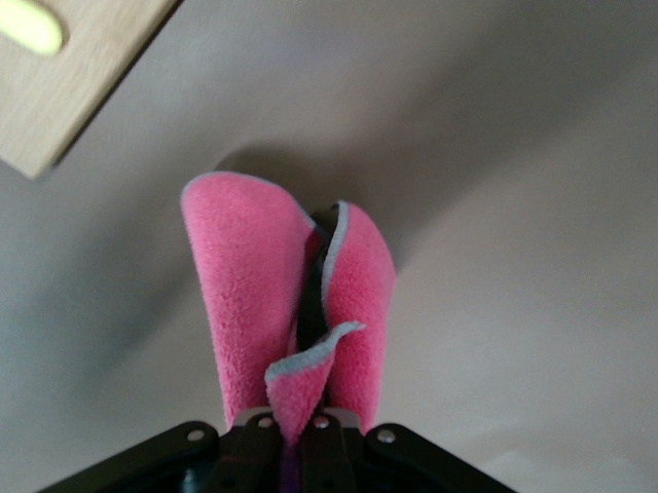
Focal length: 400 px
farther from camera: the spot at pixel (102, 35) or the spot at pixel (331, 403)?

the spot at pixel (102, 35)

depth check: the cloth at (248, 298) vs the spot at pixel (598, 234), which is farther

the spot at pixel (598, 234)

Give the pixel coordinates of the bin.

can't see any bin

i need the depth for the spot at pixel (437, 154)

around 27.2 centimeters

